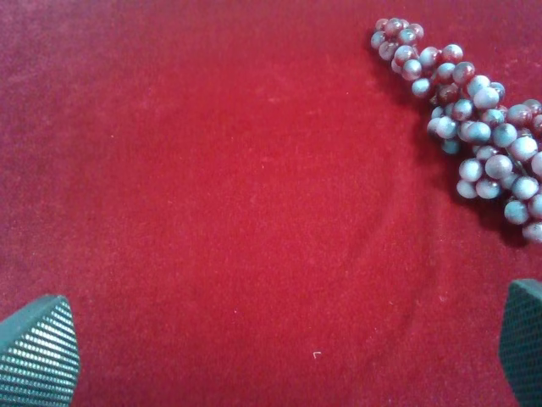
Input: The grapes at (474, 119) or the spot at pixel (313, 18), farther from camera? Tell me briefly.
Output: Farther: the spot at pixel (313, 18)
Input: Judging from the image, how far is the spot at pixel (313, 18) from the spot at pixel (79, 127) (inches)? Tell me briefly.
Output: Estimated: 10.7 inches.
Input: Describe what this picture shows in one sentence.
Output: A grape-like bunch of glossy, pale and dark red balls lies on a red velvety surface, with two dark, textured gripper fingertips visible at the lower edges.
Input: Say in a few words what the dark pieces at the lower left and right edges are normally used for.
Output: Gripping and holding objects
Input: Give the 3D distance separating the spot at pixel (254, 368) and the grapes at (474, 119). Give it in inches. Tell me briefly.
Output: My estimate is 10.3 inches.
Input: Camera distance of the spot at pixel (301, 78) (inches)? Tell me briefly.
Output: It's about 20.1 inches away.
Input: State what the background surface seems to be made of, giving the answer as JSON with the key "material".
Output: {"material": "fabric"}
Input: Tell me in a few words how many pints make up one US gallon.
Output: Eight pints
